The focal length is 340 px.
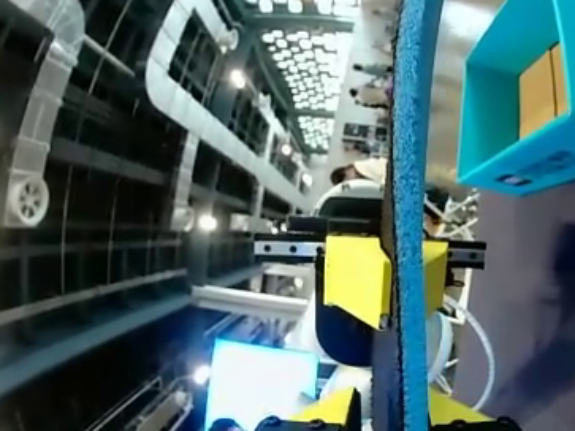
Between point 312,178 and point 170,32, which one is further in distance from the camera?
point 312,178

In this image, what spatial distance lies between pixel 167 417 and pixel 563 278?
7322 mm

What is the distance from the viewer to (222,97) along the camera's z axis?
7149 millimetres

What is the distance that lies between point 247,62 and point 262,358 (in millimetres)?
7194

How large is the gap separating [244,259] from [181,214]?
7.534ft

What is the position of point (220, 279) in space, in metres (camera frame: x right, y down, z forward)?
(-1.618, 1.442, 7.742)

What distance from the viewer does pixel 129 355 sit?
5130 millimetres

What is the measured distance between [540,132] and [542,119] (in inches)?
11.04

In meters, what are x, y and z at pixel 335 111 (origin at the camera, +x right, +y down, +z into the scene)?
(1.013, -2.486, 7.689)

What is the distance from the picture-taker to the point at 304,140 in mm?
8172

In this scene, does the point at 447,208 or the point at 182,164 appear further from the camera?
the point at 182,164

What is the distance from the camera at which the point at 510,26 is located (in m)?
0.432

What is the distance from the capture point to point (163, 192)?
6442 millimetres

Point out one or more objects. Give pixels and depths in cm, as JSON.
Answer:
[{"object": "insole", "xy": [417, 81], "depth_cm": 5.4}]

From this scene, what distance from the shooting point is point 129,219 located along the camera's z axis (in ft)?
18.537

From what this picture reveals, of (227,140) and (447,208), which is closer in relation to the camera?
(447,208)

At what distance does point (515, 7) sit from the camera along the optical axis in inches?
15.05

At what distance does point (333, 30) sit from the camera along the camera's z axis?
6570 millimetres
